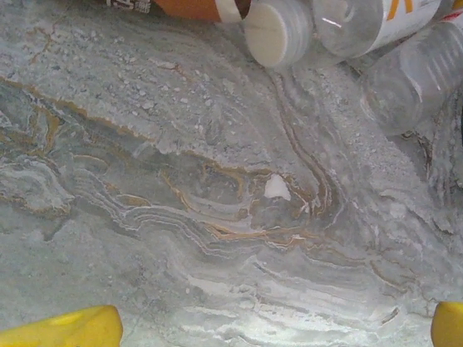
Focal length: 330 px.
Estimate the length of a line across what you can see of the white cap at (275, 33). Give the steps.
Physical size ≈ 4.3 cm
Opposite edges: (244, 33), (312, 33)
Size in pixels = 312 - 244 = 68 px
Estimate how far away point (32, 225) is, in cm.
14.7
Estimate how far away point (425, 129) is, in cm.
34.3
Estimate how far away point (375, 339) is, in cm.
25.6
